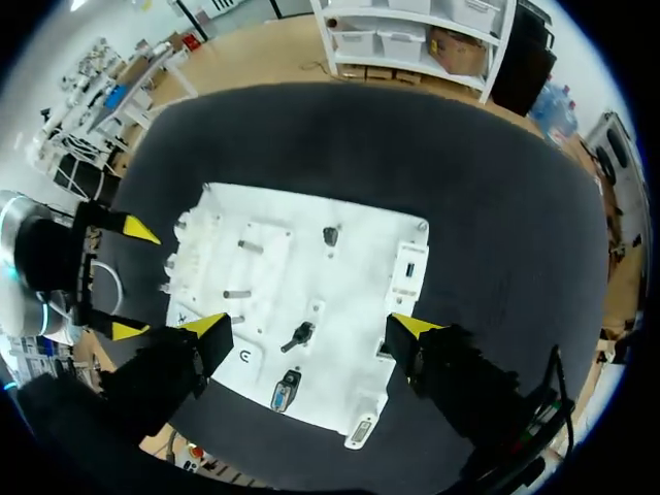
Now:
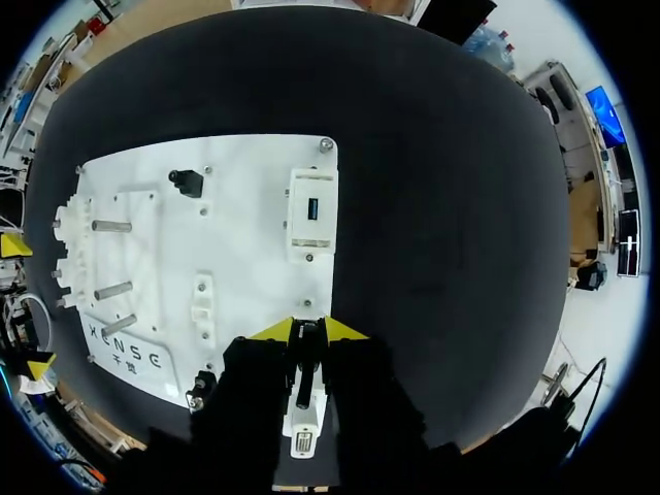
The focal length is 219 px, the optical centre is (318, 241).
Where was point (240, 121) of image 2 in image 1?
[362, 193]
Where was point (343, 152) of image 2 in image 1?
[431, 230]
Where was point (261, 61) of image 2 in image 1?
[376, 142]
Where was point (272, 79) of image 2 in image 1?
[385, 162]
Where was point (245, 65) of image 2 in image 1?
[364, 143]
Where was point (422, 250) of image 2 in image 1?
[473, 307]
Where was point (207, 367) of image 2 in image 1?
[296, 368]
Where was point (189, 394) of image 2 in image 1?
[280, 383]
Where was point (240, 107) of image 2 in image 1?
[362, 182]
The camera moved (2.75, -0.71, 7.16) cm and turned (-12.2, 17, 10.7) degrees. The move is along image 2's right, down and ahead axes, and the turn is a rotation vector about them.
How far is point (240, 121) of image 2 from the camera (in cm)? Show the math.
Match in image 1: (362, 193)
Lens distortion: too large to triangulate
Depth by eye: about 14.8 cm
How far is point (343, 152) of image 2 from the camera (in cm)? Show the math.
Match in image 1: (431, 230)
Lens distortion: too large to triangulate
Depth by eye: about 15.3 cm
